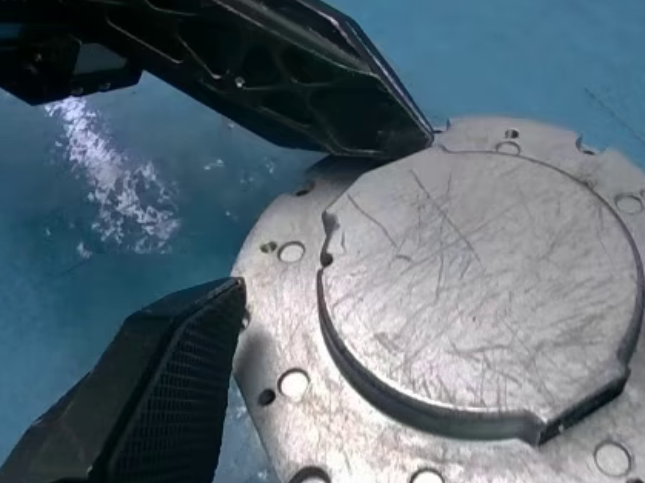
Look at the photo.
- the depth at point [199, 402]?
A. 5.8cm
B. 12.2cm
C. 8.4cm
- C
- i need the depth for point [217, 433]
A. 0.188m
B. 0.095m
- B
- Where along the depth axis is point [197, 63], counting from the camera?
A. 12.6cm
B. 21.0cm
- A
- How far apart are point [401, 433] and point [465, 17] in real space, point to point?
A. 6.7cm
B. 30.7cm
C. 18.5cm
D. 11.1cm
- C
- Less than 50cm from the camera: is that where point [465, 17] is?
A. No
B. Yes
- B
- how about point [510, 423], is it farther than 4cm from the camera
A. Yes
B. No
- A
